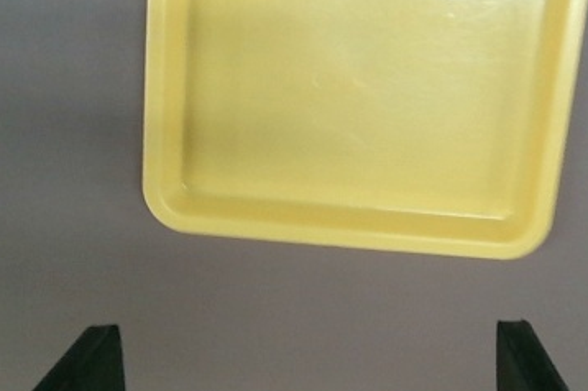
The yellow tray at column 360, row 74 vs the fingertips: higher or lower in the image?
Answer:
higher
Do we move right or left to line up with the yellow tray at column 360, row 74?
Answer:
right
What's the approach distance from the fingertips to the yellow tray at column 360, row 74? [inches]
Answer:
14.4
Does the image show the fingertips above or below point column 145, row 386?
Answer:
above
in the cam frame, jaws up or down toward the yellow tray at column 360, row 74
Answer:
up
